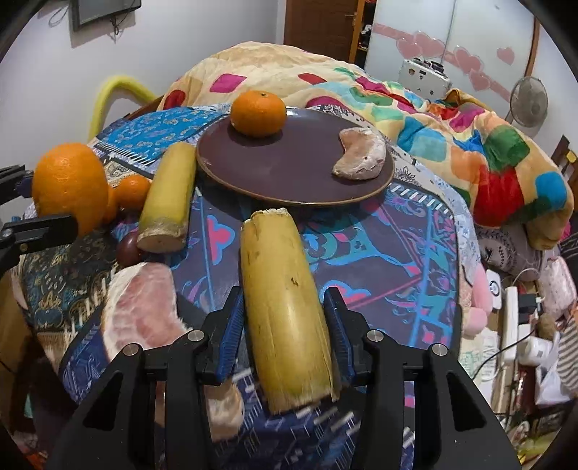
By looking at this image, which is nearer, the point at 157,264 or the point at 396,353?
the point at 396,353

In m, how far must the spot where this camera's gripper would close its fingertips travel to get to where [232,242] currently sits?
0.053

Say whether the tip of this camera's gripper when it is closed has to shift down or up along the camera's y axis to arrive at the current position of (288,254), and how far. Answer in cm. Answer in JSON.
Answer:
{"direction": "up", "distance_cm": 2.9}

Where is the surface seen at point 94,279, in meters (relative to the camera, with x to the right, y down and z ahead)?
(-0.139, 0.029, 0.120)

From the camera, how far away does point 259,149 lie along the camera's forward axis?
21.6cm

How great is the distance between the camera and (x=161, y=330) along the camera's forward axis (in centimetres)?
9.4

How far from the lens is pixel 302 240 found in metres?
0.155

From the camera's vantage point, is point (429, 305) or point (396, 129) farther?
point (396, 129)

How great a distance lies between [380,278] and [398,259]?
0.025 m

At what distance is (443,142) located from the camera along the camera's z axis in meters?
0.369

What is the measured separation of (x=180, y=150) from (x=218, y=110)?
0.302 meters

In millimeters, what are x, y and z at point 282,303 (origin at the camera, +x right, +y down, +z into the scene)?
(0, 27, 93)

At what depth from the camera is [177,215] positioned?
0.416ft

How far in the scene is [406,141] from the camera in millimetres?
388

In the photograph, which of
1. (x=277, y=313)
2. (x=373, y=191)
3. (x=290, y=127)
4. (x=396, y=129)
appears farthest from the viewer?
(x=396, y=129)

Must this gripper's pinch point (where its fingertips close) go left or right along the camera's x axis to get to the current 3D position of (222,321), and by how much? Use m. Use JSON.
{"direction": "left", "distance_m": 0.026}

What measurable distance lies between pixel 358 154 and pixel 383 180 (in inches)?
1.27

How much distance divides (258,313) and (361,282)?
0.075 meters

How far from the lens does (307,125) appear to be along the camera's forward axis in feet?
0.827

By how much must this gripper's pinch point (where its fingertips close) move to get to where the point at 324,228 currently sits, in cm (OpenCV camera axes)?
(3.0, -4.5, 3.3)

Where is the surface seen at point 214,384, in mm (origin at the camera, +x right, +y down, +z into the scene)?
(-23, 49, 62)

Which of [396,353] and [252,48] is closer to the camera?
[396,353]

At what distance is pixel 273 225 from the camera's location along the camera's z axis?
4.68 inches

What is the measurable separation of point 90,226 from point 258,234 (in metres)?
0.109

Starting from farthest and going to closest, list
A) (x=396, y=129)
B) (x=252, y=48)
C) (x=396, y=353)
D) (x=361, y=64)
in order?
(x=361, y=64), (x=252, y=48), (x=396, y=129), (x=396, y=353)

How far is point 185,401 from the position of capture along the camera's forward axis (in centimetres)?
4.6

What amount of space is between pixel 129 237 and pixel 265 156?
14.5 centimetres
